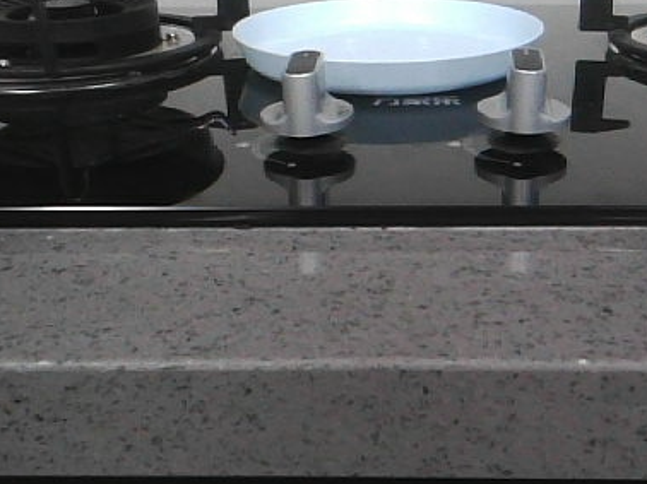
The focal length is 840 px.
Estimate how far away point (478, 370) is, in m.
0.233
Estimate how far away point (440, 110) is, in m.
0.438
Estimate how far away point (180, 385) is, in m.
0.236
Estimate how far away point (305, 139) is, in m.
0.362
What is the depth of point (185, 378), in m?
0.235
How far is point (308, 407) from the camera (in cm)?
23.9
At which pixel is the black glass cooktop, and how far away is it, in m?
(404, 161), 0.852 m
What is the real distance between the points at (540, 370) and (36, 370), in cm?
14.0
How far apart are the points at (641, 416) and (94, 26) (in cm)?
38.2
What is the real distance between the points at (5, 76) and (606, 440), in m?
0.376
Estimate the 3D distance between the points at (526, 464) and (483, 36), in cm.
36.7
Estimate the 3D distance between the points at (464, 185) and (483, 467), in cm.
62.4
